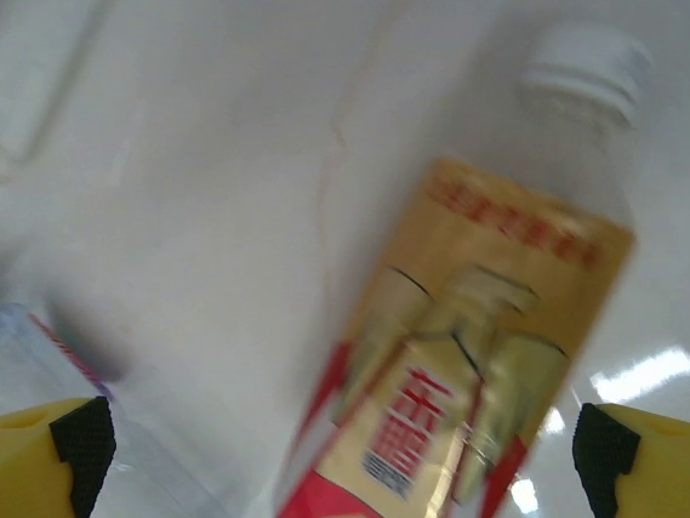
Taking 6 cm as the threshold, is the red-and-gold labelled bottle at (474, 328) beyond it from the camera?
Yes.

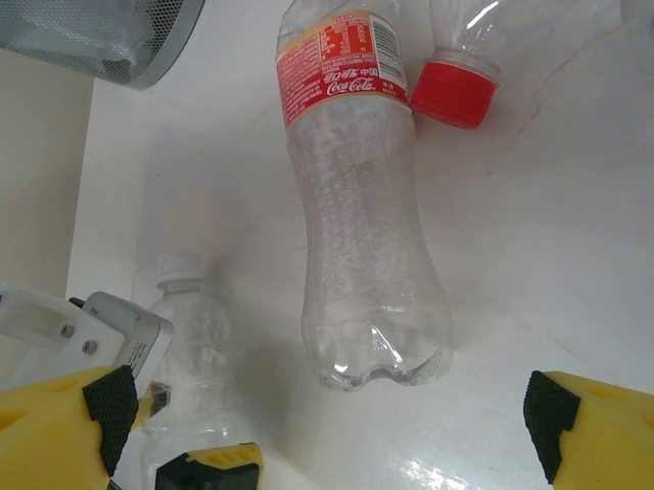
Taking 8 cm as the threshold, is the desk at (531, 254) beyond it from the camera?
Yes.

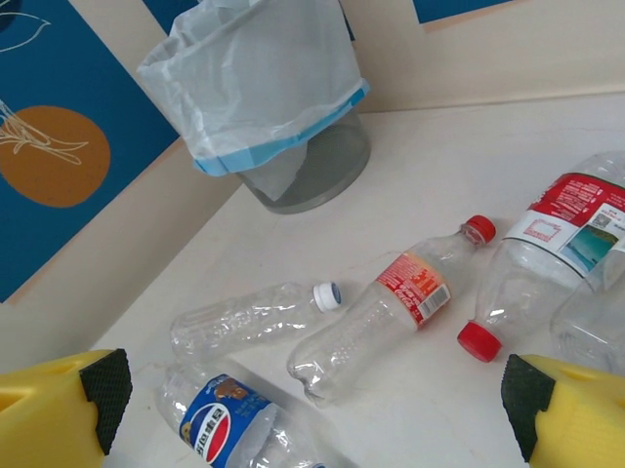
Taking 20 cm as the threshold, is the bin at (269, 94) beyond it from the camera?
Yes.

